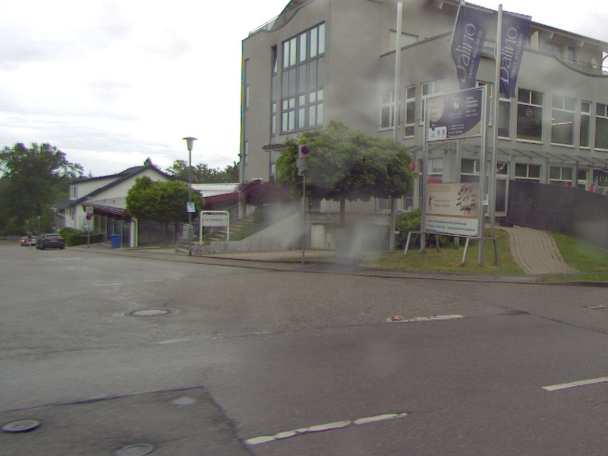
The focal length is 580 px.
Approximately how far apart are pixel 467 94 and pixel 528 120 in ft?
45.1

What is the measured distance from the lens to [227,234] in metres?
28.1

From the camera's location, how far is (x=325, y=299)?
9440 mm

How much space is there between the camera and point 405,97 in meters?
28.9

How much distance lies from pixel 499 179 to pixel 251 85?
726 inches

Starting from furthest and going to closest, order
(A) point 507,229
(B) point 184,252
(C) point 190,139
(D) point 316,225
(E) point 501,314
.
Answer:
(D) point 316,225 → (C) point 190,139 → (B) point 184,252 → (A) point 507,229 → (E) point 501,314

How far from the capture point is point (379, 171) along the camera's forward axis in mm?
17604

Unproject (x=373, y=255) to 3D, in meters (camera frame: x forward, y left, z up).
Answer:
(17.69, -2.12, -0.79)

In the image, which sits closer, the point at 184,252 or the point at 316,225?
the point at 184,252

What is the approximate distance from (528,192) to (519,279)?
40.1 ft

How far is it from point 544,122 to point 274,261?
18.4 m

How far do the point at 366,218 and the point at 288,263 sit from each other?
13237 millimetres

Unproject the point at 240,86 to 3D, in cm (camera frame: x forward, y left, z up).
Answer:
(4105, 420, 926)

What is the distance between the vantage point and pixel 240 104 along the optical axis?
135 feet

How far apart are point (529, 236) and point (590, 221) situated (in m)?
2.34

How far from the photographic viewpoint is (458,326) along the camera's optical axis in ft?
24.5

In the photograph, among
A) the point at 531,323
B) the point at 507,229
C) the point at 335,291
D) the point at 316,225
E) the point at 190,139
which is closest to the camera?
the point at 531,323

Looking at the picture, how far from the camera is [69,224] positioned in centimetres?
8159

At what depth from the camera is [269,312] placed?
8.37 m

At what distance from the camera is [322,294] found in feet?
32.6

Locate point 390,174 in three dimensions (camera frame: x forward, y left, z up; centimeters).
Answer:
(1771, -267, 159)

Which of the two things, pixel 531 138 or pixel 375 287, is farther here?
pixel 531 138

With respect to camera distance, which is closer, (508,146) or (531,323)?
(531,323)
